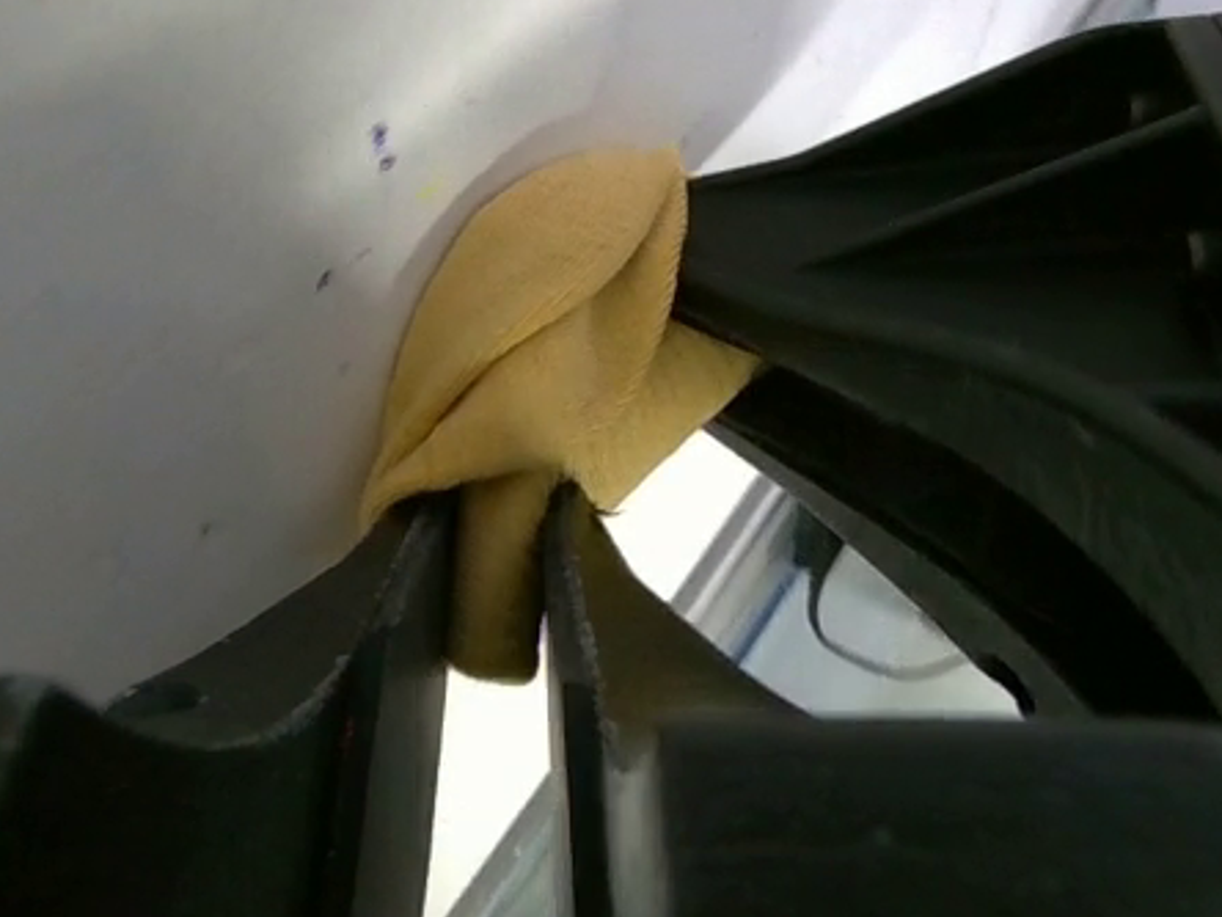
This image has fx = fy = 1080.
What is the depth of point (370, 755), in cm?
7.5
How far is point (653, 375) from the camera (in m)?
0.141
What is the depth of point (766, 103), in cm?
20.2
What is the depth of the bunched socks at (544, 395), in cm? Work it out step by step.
Actual size ≈ 3.7 cm
Opposite edges: (418, 301), (648, 472)
Size in the image = √((648 - 418)² + (472 - 301)²) = 287 px
Distance = focal length × actual size / size in the image = 1080 × 3.7 / 287 = 13.9 cm
